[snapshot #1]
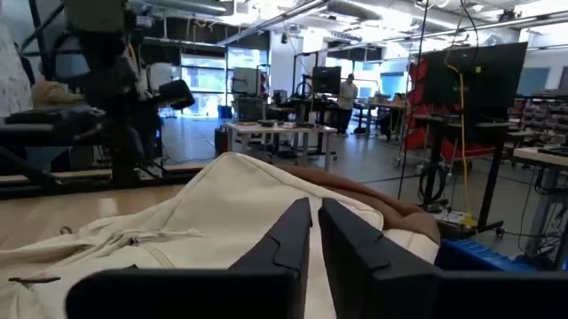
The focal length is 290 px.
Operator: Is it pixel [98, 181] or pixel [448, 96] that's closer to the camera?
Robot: Pixel [98, 181]
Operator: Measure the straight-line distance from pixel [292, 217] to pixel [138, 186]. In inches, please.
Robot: 29.0 in
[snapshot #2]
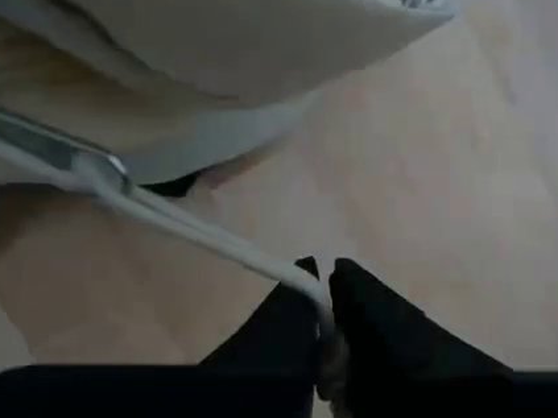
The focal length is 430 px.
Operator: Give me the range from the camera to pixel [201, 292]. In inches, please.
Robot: 7.3 in
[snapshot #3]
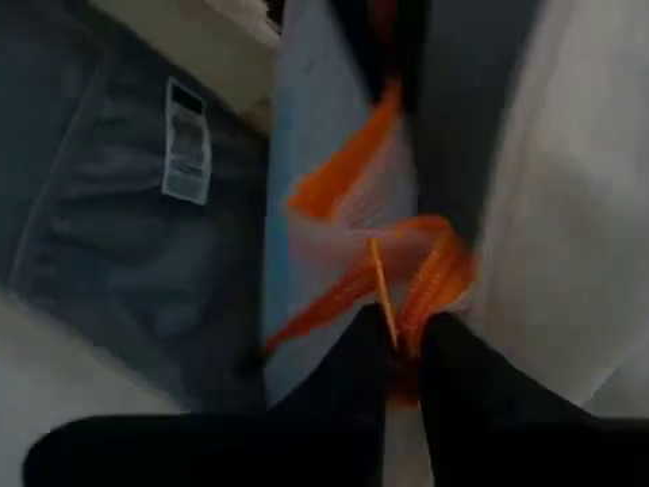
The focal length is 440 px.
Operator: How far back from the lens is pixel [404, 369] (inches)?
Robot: 3.7 in
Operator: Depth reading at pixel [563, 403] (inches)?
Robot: 2.3 in
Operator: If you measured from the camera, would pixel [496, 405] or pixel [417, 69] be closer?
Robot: Pixel [496, 405]
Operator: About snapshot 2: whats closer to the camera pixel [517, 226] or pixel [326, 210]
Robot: Pixel [326, 210]
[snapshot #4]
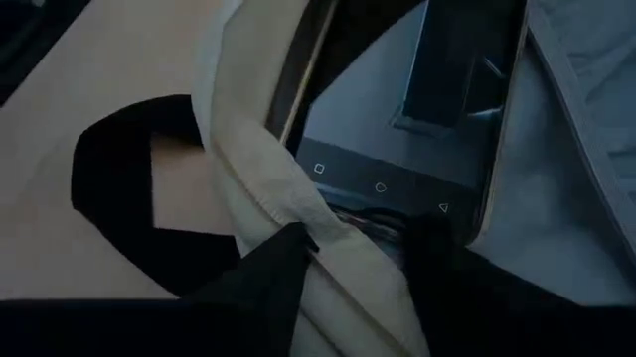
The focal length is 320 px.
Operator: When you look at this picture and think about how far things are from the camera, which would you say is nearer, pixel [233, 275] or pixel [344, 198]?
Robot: Pixel [233, 275]
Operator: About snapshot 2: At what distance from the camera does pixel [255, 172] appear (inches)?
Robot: 7.7 in
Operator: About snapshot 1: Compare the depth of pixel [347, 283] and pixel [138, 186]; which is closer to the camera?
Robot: Pixel [347, 283]
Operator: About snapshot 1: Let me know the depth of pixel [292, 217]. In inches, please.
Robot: 3.4 in
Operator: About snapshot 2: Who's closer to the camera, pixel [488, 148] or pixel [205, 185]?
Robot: Pixel [205, 185]
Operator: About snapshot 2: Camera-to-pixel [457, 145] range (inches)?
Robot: 9.3 in
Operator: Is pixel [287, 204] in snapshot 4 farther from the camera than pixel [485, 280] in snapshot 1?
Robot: Yes
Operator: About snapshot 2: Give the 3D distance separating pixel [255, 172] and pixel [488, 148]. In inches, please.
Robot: 5.5 in
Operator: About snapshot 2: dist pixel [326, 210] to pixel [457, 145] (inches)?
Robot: 3.5 in
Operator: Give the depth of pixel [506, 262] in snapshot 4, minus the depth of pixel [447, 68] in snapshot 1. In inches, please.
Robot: -88.1 in
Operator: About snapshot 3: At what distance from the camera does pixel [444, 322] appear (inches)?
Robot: 3.5 in
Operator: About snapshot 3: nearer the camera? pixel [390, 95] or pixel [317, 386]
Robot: Pixel [317, 386]
